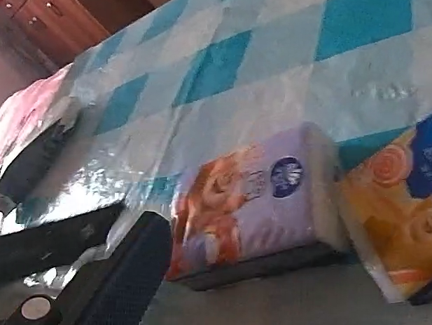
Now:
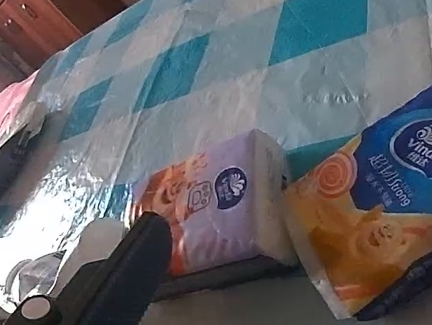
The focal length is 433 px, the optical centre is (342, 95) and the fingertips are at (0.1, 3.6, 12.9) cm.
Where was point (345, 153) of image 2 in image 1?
[399, 144]
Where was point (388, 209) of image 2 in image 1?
out of view
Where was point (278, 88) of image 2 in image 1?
[324, 84]
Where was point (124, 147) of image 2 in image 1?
[166, 140]
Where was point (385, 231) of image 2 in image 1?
out of view
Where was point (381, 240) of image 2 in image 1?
out of view
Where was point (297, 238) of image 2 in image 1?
[351, 226]
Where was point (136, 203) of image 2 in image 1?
[186, 194]
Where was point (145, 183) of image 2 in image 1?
[194, 174]
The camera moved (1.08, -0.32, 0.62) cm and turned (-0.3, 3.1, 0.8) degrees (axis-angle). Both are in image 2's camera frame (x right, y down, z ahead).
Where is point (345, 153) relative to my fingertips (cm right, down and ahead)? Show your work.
In image 1: (399, 144)
Lens distortion: small
With the camera's turn undone = (399, 144) rotated by (0.3, -3.1, -0.8) degrees = (376, 141)
Disparity in x = 376 - 345 = 31 px
Pixels from centre = 376 - 342 = 34 px
Depth = (focal length * move right - pixels from centre * move ahead) / disparity = (433 * 1.08 - 34 * 0.62) / 31 = (467.64 - 21.08) / 31 = 446.56 / 31 = 14.4 cm
Right of the camera = (x - centre x) * depth / focal length = (345 - 342) * 14.4 / 433 = 0.1 cm
Down from the camera = (y - centre y) * depth / focal length = (153 - 95) * 14.4 / 433 = 1.9 cm
Offset = (right, down, depth) - fingertips = (0.1, 1.9, 14.4) - (0.1, 3.6, 12.9) = (0.0, -1.7, 1.5) cm
Would closing now pinch that exact spot? no
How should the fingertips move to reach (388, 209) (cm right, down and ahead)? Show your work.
In image 1: out of view, so can't triangulate
Estimated depth ≈ 11.9 cm
Right of the camera = (x - centre x) * depth / focal length = (388 - 342) * 11.9 / 433 = 1.3 cm
Down from the camera = (y - centre y) * depth / focal length = (209 - 95) * 11.9 / 433 = 3.1 cm
Offset = (right, down, depth) - fingertips = (1.3, 3.1, 11.9) - (0.1, 3.6, 12.9) = (1.2, -0.5, -1.0) cm
Would closing now pinch that exact spot? yes
